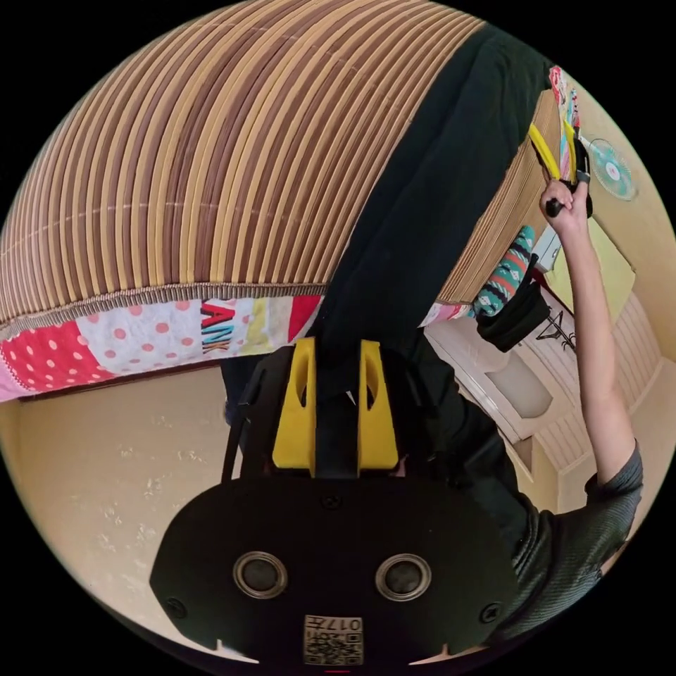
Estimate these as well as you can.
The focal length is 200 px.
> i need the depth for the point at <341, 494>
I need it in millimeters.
~48 millimeters
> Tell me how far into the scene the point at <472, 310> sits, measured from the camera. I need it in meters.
~0.832 meters
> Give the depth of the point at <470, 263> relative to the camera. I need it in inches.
~17.5 inches
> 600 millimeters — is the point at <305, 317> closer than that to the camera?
yes
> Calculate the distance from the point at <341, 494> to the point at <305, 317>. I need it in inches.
~9.8 inches
